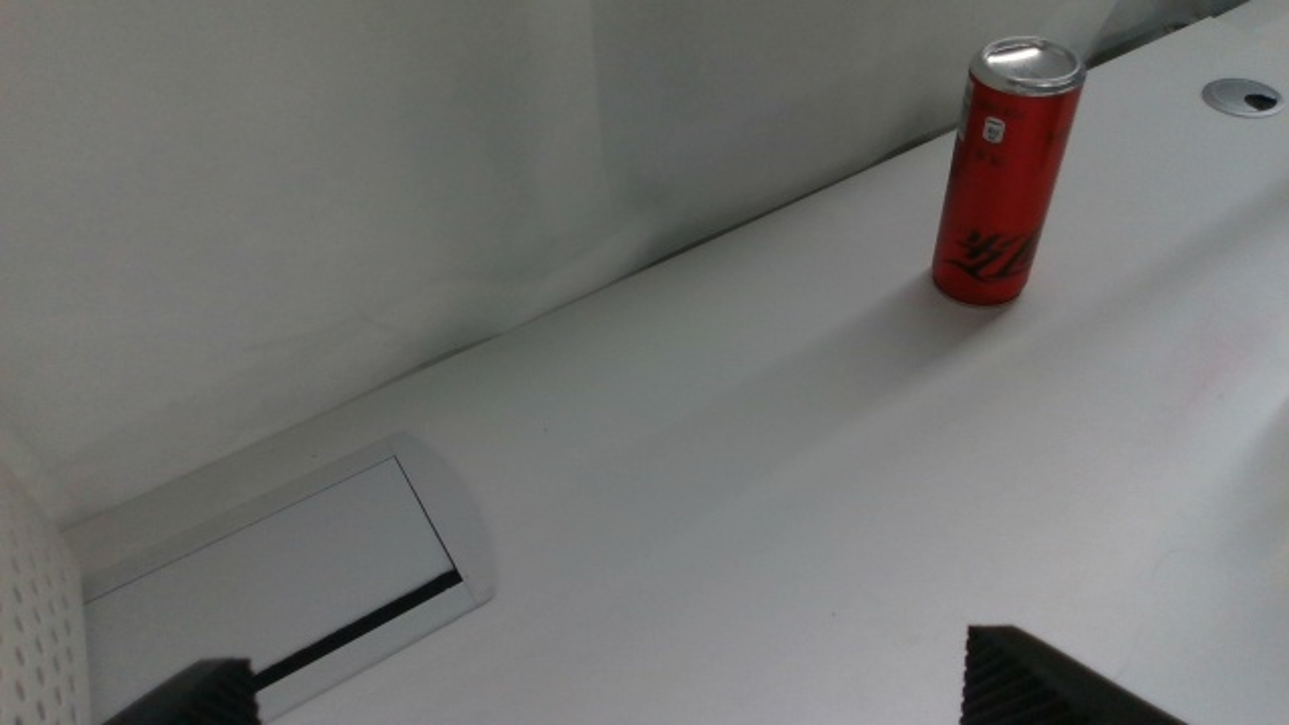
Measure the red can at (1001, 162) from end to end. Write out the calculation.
Real size ≈ 13.9 cm
Opposite edges: (965, 300), (1035, 39)
Apparent size = √((1035 - 965)² + (300 - 39)²) = 270 px
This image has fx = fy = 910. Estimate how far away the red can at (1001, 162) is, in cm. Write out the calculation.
Distance from the camera = focal length × real size / apparent size = 910 × 13.9 / 270 = 46.8 cm
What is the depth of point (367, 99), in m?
0.42
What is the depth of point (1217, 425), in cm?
43.9
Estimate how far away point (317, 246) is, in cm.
45.3
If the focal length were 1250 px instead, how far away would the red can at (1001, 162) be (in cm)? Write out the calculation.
Distance from the camera = focal length × real size / apparent size = 1250 × 13.9 / 270 = 64.4 cm
